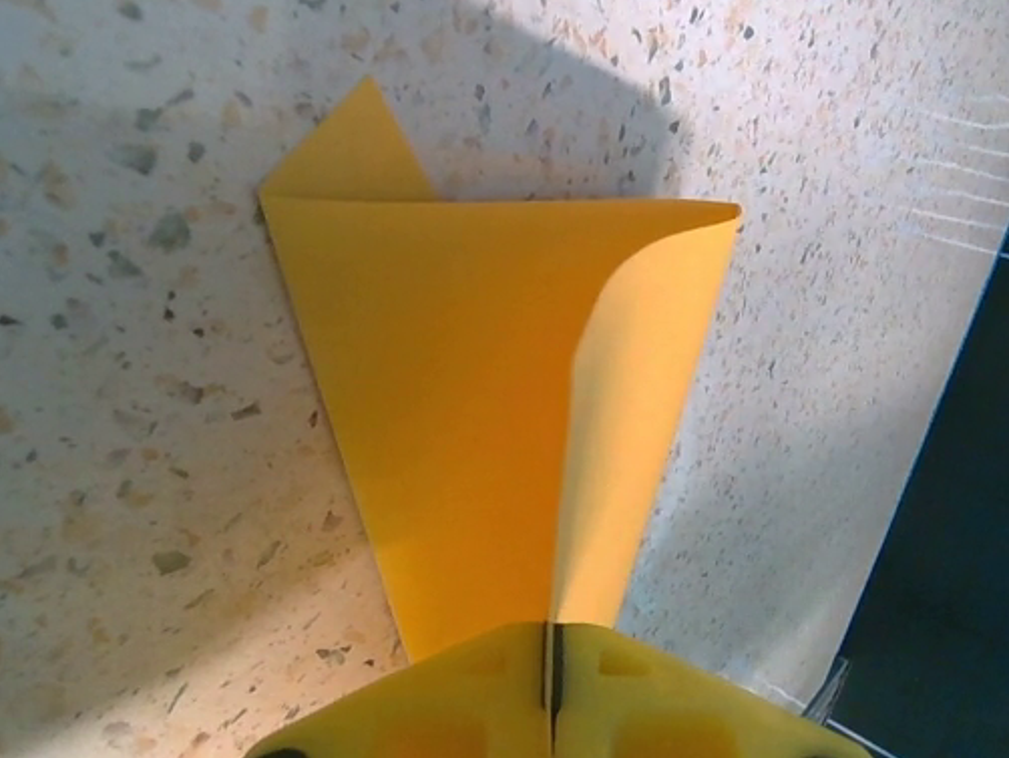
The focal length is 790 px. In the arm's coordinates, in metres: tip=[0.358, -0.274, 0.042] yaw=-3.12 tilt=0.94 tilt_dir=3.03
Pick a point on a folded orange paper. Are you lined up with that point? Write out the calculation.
Folded orange paper: at (483, 401)
Going straight down, the gripper lands at: (395, 565)
Error right in the image ≈ 0.011 m
Error up in the image ≈ 0.025 m
Image right, in the arm's axes = (cos(yaw), sin(yaw)) = (cos(-3.12), sin(-3.12)) = (-1.000, -0.022)
Image up, in the arm's axes = (-sin(yaw), cos(yaw)) = (0.022, -1.000)
Move = error right × image right + error up × image up = 0.011 × (-1.000, -0.022) + 0.025 × (0.022, -1.000) = (-0.010, -0.025) m
New position = tip + move = (0.358, -0.274) + (-0.010, -0.025) = (0.348, -0.299) m
Distance to move = √((-0.010)² + (-0.025)²) = 0.027 m
Lined up (within 0.02 m)? 0.027 ≥ 0.02, so no
